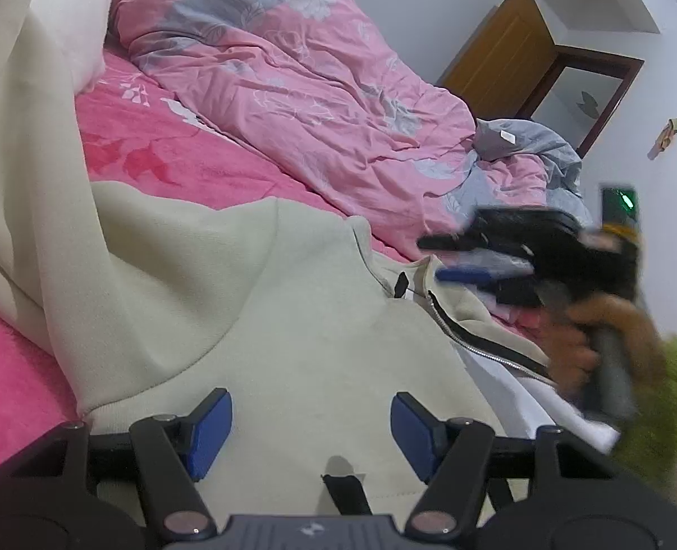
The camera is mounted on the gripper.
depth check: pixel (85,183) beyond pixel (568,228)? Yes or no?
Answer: No
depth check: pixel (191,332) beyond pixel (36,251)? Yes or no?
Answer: Yes
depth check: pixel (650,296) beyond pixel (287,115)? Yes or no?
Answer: Yes
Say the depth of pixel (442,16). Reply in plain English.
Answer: Pixel (442,16) sits 218.6 cm from the camera.
